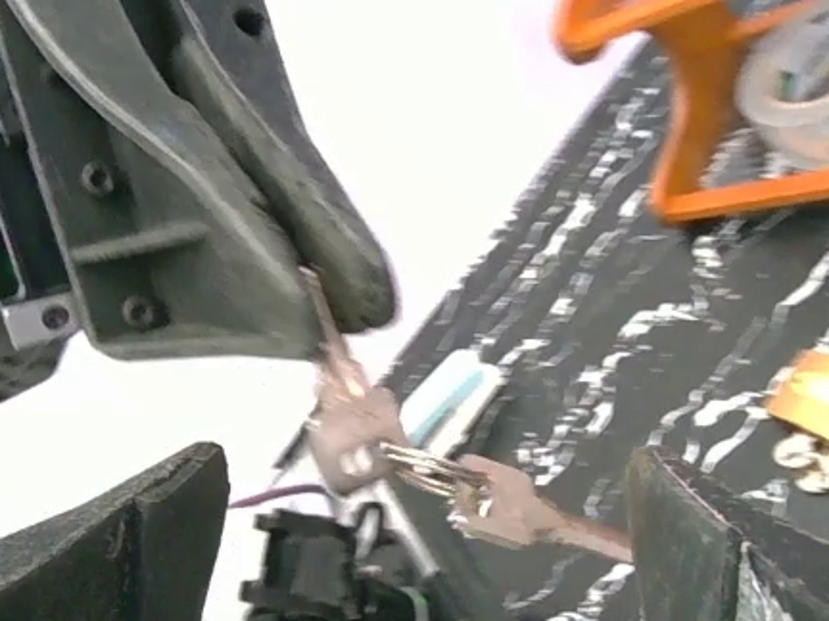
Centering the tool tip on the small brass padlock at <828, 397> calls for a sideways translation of 8.2 inches right.
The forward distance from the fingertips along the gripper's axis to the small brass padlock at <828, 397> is 7.5 inches.
